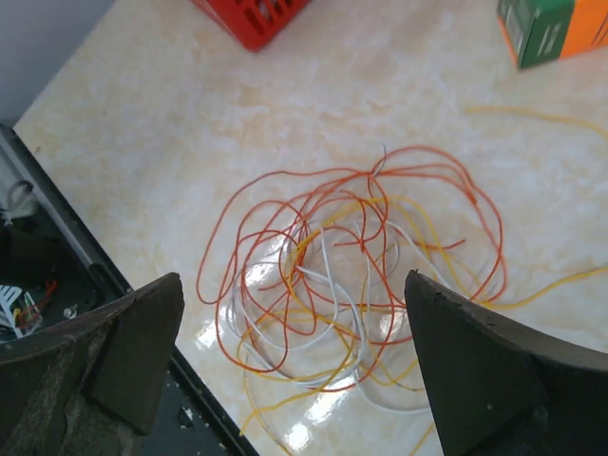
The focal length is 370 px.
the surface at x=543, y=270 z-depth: 275 millimetres.
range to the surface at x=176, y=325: 141 millimetres.
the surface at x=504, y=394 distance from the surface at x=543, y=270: 238 millimetres.
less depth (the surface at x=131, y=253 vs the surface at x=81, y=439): The surface at x=81, y=439.
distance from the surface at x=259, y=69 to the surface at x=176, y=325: 356 millimetres.
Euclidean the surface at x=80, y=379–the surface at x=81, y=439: 13 millimetres.
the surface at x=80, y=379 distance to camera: 79 millimetres.
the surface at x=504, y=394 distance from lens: 79 millimetres.
